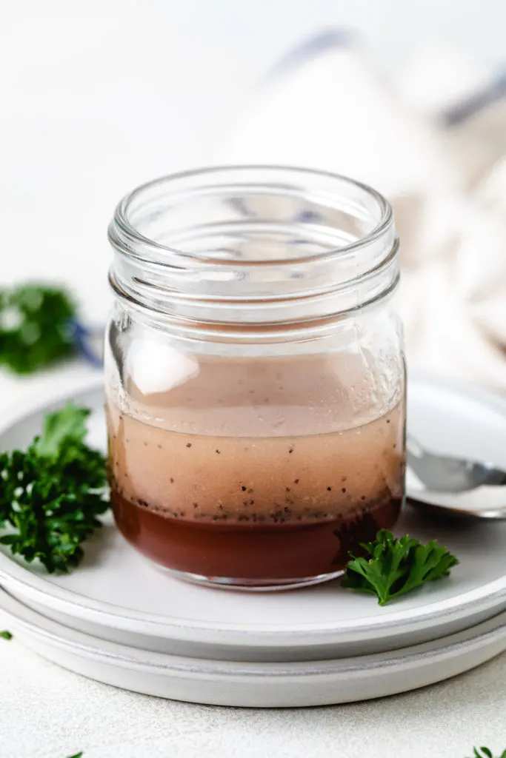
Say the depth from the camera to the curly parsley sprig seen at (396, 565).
15.4 in
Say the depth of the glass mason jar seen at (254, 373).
16.4 in
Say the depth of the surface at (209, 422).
15.5 in
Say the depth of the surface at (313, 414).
15.5 in
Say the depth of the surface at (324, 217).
17.7 in
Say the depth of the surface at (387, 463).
16.0 in
